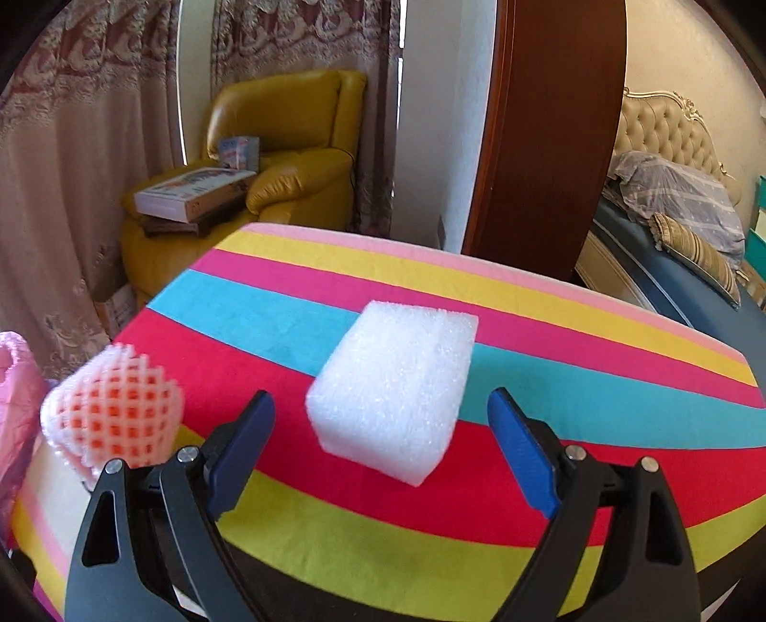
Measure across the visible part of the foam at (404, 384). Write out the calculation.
Physical size ≈ 4.9 cm
Opposite edges: (330, 356), (459, 406)
Size in the image = √((459 - 330)² + (406 - 356)²) = 138 px
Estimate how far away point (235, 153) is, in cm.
96.3
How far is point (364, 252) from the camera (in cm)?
27.6
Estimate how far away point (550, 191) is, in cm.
47.7
